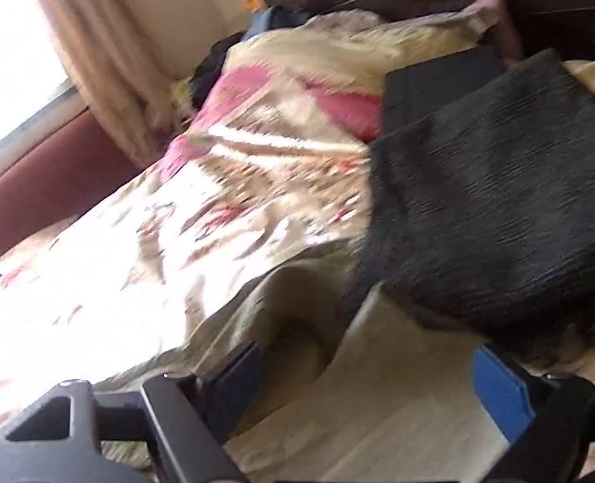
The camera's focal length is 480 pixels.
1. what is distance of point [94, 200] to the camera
209.1 cm.
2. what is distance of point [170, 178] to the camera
87.4 cm.
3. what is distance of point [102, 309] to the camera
63.3 cm.
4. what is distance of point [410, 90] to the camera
57.0 cm.
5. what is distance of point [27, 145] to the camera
207.6 cm.
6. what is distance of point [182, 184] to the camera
81.7 cm.
